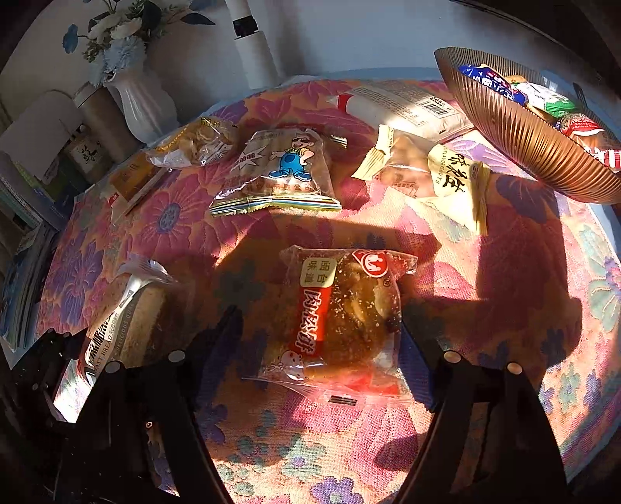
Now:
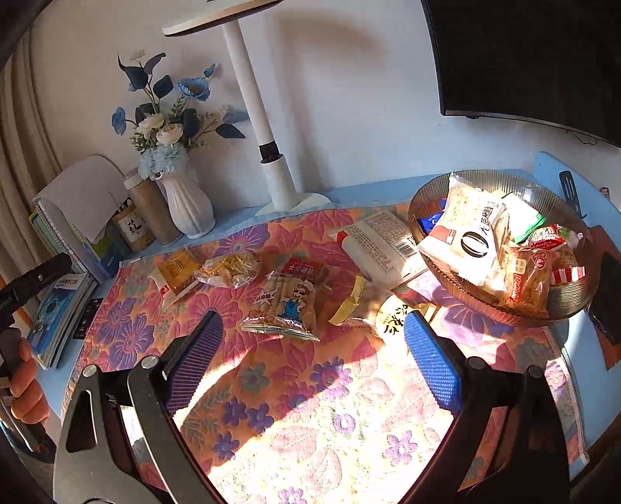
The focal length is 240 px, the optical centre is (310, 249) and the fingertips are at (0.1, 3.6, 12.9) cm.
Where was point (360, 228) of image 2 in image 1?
[368, 89]
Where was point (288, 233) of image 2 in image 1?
[272, 103]
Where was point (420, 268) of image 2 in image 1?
[456, 128]
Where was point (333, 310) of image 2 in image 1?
[349, 174]
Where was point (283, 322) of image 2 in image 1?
[278, 185]
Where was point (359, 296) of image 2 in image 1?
[390, 147]
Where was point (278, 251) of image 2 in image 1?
[261, 122]
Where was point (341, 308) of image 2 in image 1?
[367, 160]
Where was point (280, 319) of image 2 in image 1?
[273, 180]
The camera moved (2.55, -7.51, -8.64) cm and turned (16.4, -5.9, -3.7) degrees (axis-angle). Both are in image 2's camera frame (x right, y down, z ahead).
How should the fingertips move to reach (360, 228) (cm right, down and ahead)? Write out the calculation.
In image 1: (368, 89)
Lens distortion: too large to triangulate
Depth by eye: about 33.4 cm
Right of the camera = (x - centre x) * depth / focal length = (360 - 310) * 33.4 / 240 = 7.0 cm
Down from the camera = (y - centre y) * depth / focal length = (228 - 249) * 33.4 / 240 = -2.9 cm
Offset = (right, down, depth) - fingertips = (7.0, -2.9, 33.4) - (0.1, 3.6, 12.9) = (6.9, -6.5, 20.5) cm
Between the fingers? no
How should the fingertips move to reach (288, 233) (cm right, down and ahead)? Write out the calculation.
In image 1: (272, 103)
Lens distortion: too large to triangulate
Depth by eye: about 37.8 cm
Right of the camera = (x - centre x) * depth / focal length = (288 - 310) * 37.8 / 240 = -3.5 cm
Down from the camera = (y - centre y) * depth / focal length = (233 - 249) * 37.8 / 240 = -2.5 cm
Offset = (right, down, depth) - fingertips = (-3.5, -2.5, 37.8) - (0.1, 3.6, 12.9) = (-3.6, -6.1, 24.9) cm
Between the fingers? no
